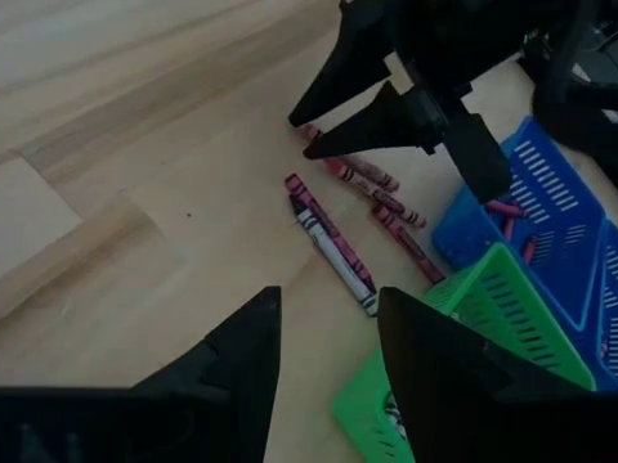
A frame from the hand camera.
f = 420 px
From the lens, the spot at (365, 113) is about 24.8 cm away.
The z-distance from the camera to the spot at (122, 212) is 20.3 cm.
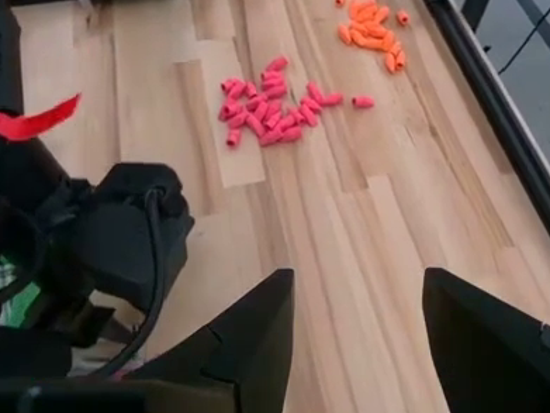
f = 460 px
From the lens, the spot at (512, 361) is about 6.4 cm away.
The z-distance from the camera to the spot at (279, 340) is 8.3 cm.
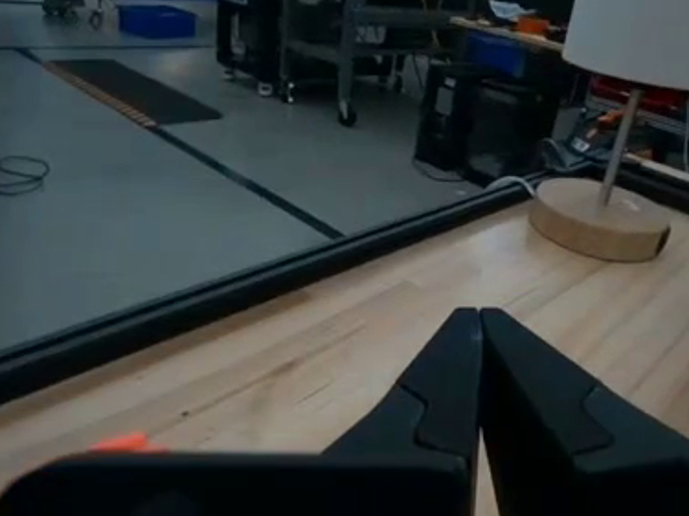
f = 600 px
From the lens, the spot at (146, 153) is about 299.3 cm away.
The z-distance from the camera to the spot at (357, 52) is 377.5 cm.
